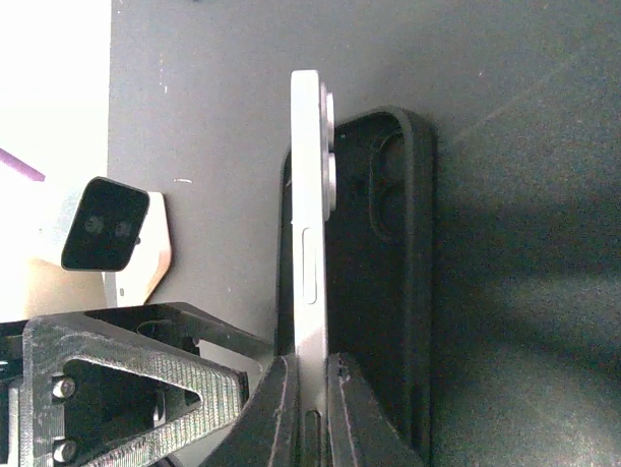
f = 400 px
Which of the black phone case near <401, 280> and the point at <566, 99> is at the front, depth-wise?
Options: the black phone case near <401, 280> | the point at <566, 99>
the point at <566, 99>
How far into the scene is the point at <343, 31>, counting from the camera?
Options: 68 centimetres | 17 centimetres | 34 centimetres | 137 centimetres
17 centimetres
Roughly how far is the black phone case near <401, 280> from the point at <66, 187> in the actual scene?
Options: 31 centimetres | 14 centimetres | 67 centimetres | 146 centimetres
14 centimetres
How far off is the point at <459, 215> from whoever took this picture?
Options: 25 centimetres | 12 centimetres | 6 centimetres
12 centimetres
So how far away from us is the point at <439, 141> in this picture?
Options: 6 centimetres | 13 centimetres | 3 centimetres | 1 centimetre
13 centimetres
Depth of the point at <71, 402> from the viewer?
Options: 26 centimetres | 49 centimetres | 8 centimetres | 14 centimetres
14 centimetres
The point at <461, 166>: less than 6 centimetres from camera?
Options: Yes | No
No
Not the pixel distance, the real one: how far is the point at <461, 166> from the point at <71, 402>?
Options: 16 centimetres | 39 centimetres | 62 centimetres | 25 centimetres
16 centimetres
